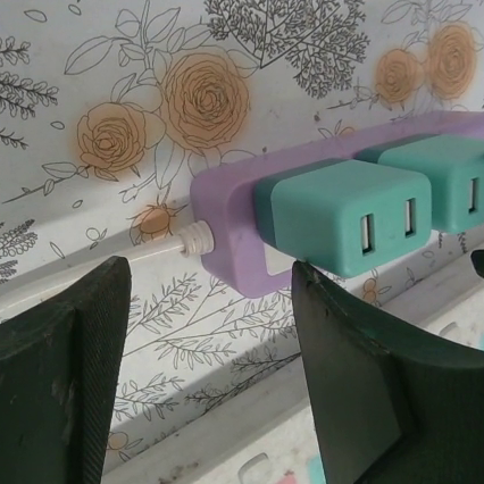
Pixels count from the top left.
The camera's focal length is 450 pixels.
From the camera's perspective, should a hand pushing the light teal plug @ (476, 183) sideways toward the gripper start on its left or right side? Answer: right
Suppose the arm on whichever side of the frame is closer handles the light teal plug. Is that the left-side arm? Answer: no
